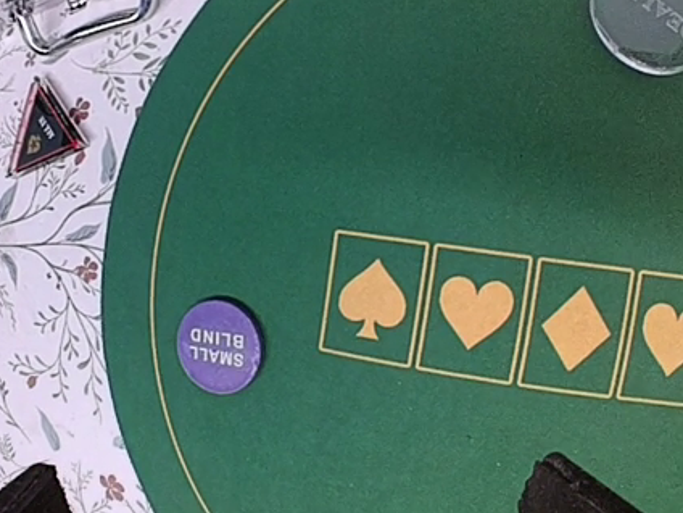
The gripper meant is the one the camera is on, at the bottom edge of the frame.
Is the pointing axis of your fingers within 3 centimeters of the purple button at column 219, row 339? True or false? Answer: False.
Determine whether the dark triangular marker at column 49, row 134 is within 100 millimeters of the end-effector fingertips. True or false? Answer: False.
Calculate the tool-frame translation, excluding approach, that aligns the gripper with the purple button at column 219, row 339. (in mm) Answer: 34 millimeters left, 78 millimeters down.
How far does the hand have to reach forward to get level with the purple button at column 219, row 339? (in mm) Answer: 149 millimeters forward.
